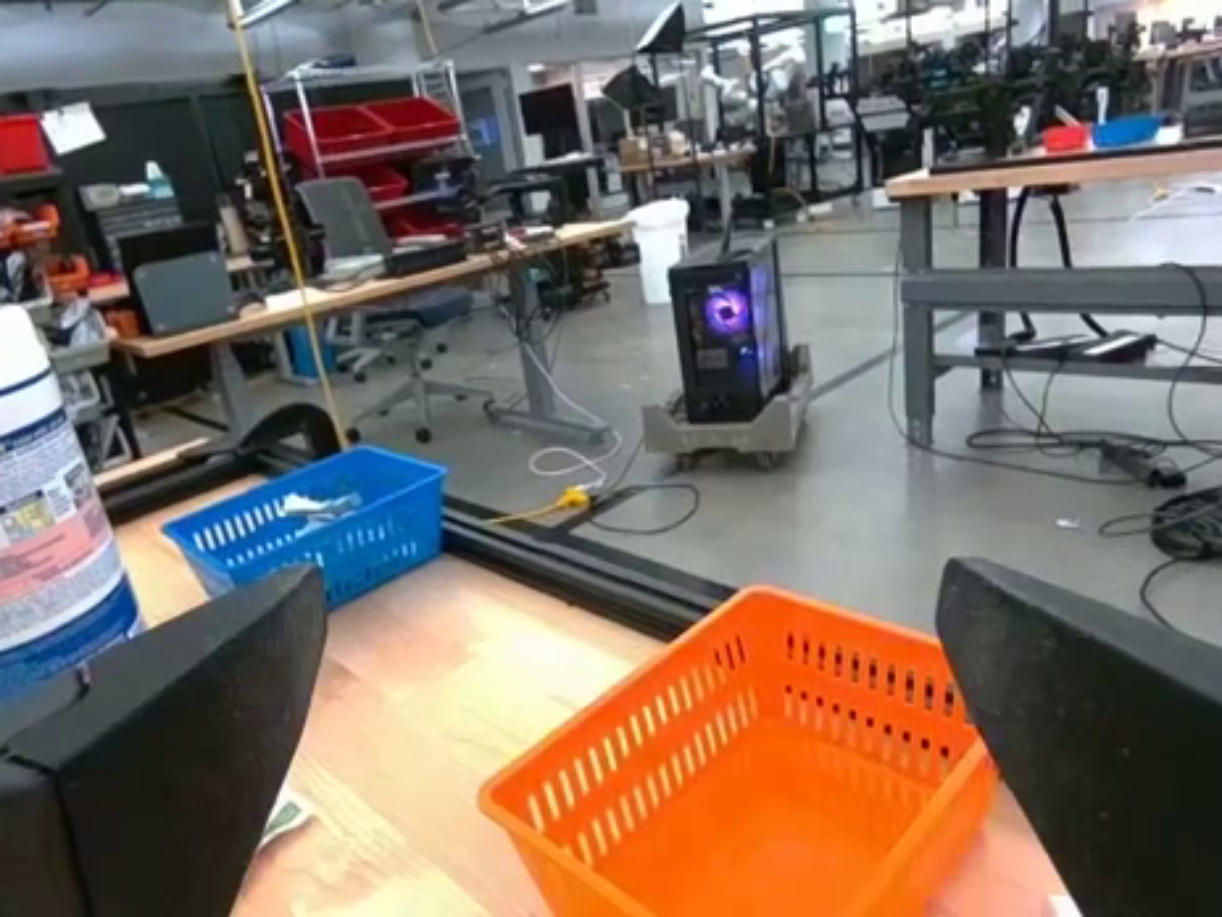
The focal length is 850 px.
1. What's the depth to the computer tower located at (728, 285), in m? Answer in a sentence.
I'd estimate 2.37 m.
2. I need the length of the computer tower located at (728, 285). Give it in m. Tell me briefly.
About 0.48 m, I think.
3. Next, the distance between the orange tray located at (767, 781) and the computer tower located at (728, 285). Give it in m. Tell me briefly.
Best guess: 2.17 m.
